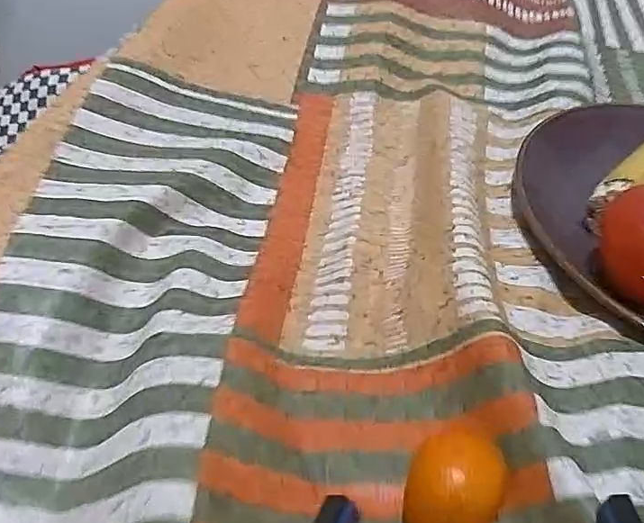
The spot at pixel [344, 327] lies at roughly 21.9 cm from the camera.
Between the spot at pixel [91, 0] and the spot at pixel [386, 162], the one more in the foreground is the spot at pixel [386, 162].
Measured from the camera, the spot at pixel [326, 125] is 31.8 cm away.
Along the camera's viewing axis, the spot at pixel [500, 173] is 27.2 cm out.
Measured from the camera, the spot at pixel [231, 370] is 18.8 cm away.
